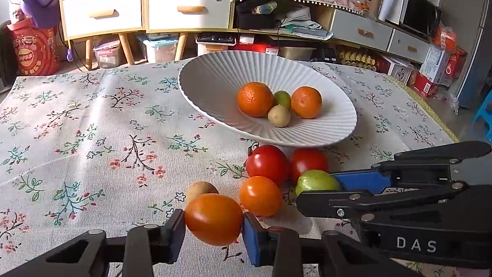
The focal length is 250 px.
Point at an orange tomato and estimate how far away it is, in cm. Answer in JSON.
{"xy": [213, 217], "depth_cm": 13.5}
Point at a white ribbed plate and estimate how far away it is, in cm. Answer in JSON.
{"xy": [212, 79], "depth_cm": 29.7}
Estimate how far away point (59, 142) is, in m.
0.238
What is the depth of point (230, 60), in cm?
32.8
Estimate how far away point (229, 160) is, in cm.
23.7
